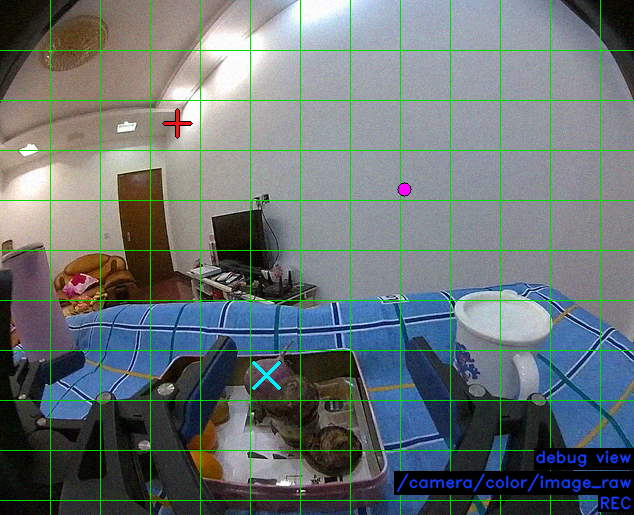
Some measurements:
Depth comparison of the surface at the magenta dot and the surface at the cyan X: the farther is the surface at the magenta dot.
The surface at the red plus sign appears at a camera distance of 2.88 m.
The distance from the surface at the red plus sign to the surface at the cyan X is 4.29 m.
